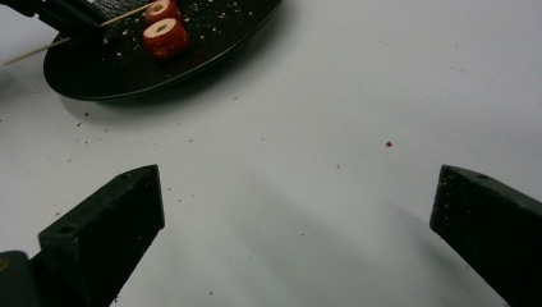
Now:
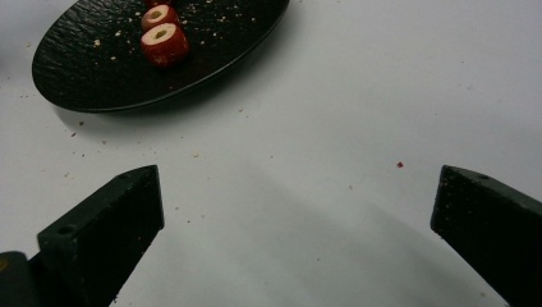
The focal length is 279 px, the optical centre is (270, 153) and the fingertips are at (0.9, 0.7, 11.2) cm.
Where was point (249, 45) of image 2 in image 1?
[245, 34]
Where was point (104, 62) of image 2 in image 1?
[110, 58]
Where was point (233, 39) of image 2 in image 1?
[230, 32]
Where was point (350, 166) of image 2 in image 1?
[340, 147]
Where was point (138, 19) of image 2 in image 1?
[144, 18]
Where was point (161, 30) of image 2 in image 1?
[162, 25]
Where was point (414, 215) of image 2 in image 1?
[402, 193]
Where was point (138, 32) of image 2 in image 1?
[143, 30]
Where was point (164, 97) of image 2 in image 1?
[161, 85]
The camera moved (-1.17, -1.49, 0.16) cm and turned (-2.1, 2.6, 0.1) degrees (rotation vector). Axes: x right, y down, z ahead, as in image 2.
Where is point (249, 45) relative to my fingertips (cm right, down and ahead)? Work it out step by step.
Match in image 1: (245, 34)
Lens distortion: small
With the camera's turn undone = (245, 34) rotated by (2.1, -2.6, -0.1) degrees = (231, 21)
Parallax in y = 21 - 45 = -24 px
Pixels from centre = 21 - 153 = -132 px
Depth = (focal length * move down - pixels from centre * move ahead) / parallax = (279 * (-1.49) - (-132) * 0.16) / (-24) = (-415.71 - (-21.12)) / (-24) = -394.59 / (-24) = 16.4 cm
Right of the camera = (x - centre x) * depth / focal length = (249 - 270) * 16.4 / 279 = -1.2 cm
Down from the camera = (y - centre y) * depth / focal length = (45 - 153) * 16.4 / 279 = -6.3 cm
Offset = (right, down, depth) - fingertips = (-1.2, -6.3, 16.4) - (0.9, 0.7, 11.2) = (-2.1, -7.0, 5.2) cm
Between the fingers? no
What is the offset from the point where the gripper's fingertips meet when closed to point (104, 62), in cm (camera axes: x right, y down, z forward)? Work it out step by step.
Match in image 1: (110, 58)
Lens distortion: small
With the camera's turn undone = (110, 58) rotated by (2.1, -2.6, -0.1) degrees = (90, 44)
Parallax in y = 44 - 62 = -18 px
Pixels from centre = 44 - 153 = -109 px
Depth = (focal length * move down - pixels from centre * move ahead) / parallax = (279 * (-1.49) - (-109) * 0.16) / (-18) = (-415.71 - (-17.44)) / (-18) = -398.27 / (-18) = 22.1 cm
Right of the camera ~ -13.3 cm
Down from the camera ~ -7.3 cm
Offset = (right, down, depth) - fingertips = (-13.3, -7.3, 22.1) - (0.9, 0.7, 11.2) = (-14.2, -8.0, 10.9) cm
Between the fingers? no
